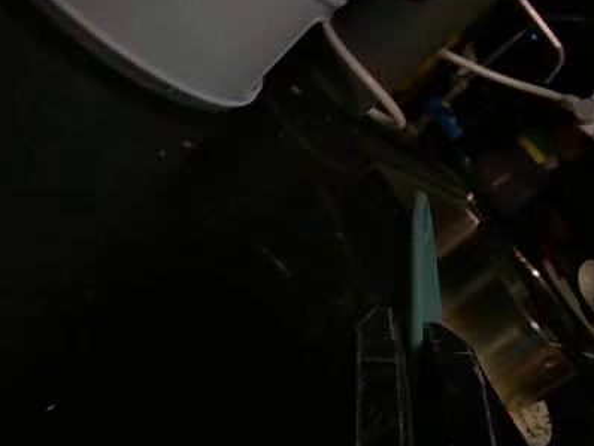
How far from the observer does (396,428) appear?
0.244 feet

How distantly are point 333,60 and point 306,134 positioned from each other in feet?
0.528

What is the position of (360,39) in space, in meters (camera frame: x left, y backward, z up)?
(-0.068, -0.658, 0.197)

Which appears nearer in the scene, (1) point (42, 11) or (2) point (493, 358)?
(1) point (42, 11)

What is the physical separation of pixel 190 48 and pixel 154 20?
0.026 meters

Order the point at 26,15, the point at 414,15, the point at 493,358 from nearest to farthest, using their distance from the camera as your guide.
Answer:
the point at 26,15
the point at 493,358
the point at 414,15

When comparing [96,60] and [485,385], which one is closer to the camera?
[485,385]

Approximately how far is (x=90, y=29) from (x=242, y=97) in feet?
0.381

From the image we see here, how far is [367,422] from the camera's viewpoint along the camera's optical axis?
0.244ft

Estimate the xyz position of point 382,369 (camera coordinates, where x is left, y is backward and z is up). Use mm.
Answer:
(-12, -85, -21)

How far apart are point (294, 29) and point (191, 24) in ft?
0.239

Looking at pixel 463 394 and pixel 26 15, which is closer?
pixel 463 394

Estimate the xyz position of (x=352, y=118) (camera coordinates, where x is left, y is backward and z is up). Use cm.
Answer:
(-6.4, -70.0, 12.0)

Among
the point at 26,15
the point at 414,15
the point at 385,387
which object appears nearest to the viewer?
the point at 385,387

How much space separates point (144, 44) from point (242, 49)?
0.060m

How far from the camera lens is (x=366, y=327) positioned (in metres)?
0.096

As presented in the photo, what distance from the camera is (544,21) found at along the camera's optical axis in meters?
0.680

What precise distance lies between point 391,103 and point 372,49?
60 millimetres

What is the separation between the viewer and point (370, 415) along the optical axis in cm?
7.6

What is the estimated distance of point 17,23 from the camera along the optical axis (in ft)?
1.061

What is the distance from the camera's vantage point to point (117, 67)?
36.1 cm

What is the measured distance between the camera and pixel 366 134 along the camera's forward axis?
698 millimetres

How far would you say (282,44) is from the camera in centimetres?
40.8
